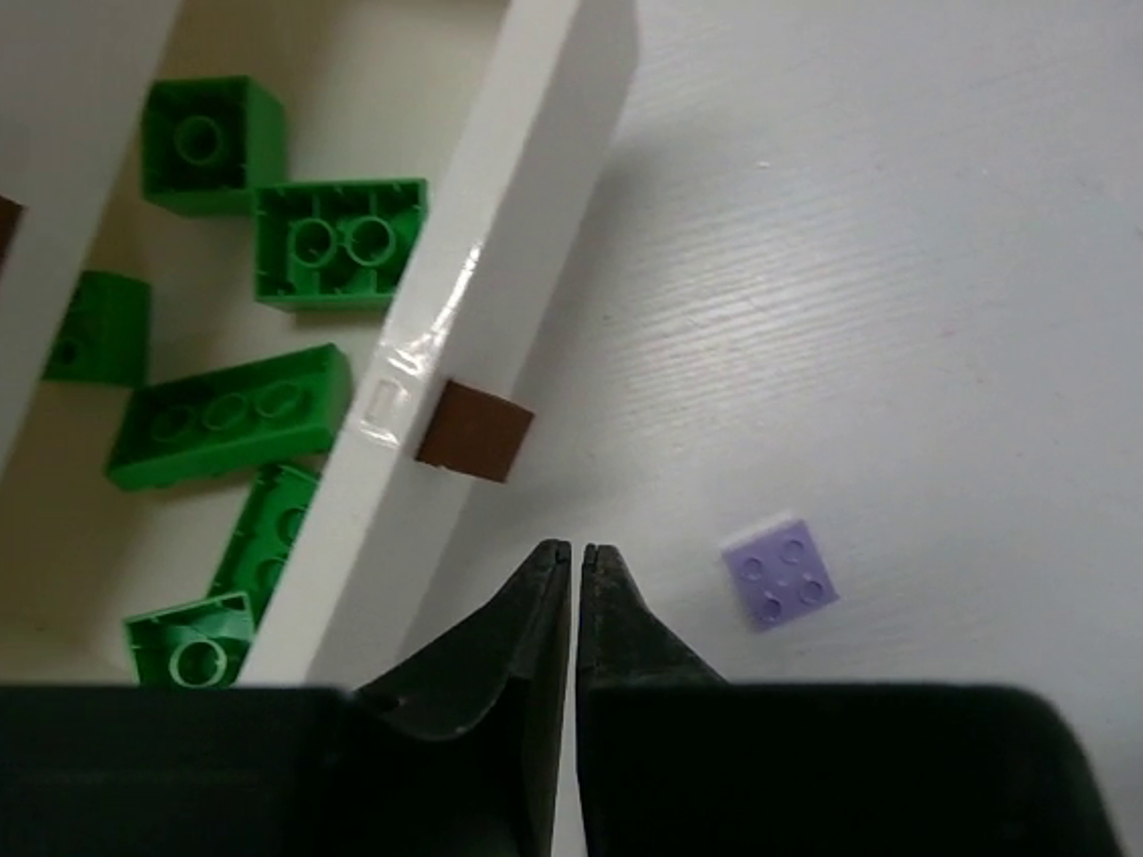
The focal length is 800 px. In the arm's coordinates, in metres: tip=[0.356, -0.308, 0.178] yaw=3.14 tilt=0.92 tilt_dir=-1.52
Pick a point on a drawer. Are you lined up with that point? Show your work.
Drawer: pixel (509, 73)
Where the gripper would land if lowered vertically: (625, 530)
Offset right in the image ≈ -0.015 m
Offset up in the image ≈ 0.099 m
Image right, in the arm's axes = (cos(yaw), sin(yaw)) = (cos(3.14), sin(3.14)) = (-1.000, 0.002)
Image up, in the arm's axes = (-sin(yaw), cos(yaw)) = (-0.002, -1.000)
Move = offset right × image right + offset up × image up = -0.015 × (-1.000, 0.002) + 0.099 × (-0.002, -1.000) = (0.015, -0.099) m
New position = tip + move = (0.356, -0.308) + (0.015, -0.099) = (0.371, -0.407) m
Length of the move = √(0.015² + (-0.099)²) = 0.100 m
Lined up (within 0.02 m)? 0.100 ≥ 0.02, so no
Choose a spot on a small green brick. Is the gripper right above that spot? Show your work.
Small green brick: pixel (266, 412)
Where the gripper would land if lowered vertically: (625, 530)
Offset right in the image ≈ -0.091 m
Offset up in the image ≈ 0.035 m
Image right, in the arm's axes = (cos(yaw), sin(yaw)) = (cos(3.14), sin(3.14)) = (-1.000, 0.002)
Image up, in the arm's axes = (-sin(yaw), cos(yaw)) = (-0.002, -1.000)
Move = offset right × image right + offset up × image up = -0.091 × (-1.000, 0.002) + 0.035 × (-0.002, -1.000) = (0.091, -0.035) m
New position = tip + move = (0.356, -0.308) + (0.091, -0.035) = (0.447, -0.343) m
Length of the move = √(0.091² + (-0.035)²) = 0.097 m
Lined up (within 0.02 m)? 0.097 ≥ 0.02, so no
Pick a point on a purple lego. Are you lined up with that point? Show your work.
Purple lego: pixel (779, 576)
Where the gripper would land if lowered vertically: (625, 530)
Offset right in the image ≈ 0.056 m
Offset up in the image ≈ -0.016 m
Image right, in the arm's axes = (cos(yaw), sin(yaw)) = (cos(3.14), sin(3.14)) = (-1.000, 0.002)
Image up, in the arm's axes = (-sin(yaw), cos(yaw)) = (-0.002, -1.000)
Move = offset right × image right + offset up × image up = 0.056 × (-1.000, 0.002) + (-0.016) × (-0.002, -1.000) = (-0.056, 0.016) m
New position = tip + move = (0.356, -0.308) + (-0.056, 0.016) = (0.300, -0.292) m
Length of the move = √((-0.056)² + 0.016²) = 0.058 m
Lined up (within 0.02 m)? 0.058 ≥ 0.02, so no
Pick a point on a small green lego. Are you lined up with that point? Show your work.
Small green lego: pixel (333, 242)
Where the gripper would land if lowered vertically: (625, 530)
Offset right in the image ≈ -0.071 m
Offset up in the image ≈ 0.080 m
Image right, in the arm's axes = (cos(yaw), sin(yaw)) = (cos(3.14), sin(3.14)) = (-1.000, 0.002)
Image up, in the arm's axes = (-sin(yaw), cos(yaw)) = (-0.002, -1.000)
Move = offset right × image right + offset up × image up = -0.071 × (-1.000, 0.002) + 0.080 × (-0.002, -1.000) = (0.071, -0.080) m
New position = tip + move = (0.356, -0.308) + (0.071, -0.080) = (0.427, -0.388) m
Length of the move = √(0.071² + (-0.080)²) = 0.107 m
Lined up (within 0.02 m)? 0.107 ≥ 0.02, so no
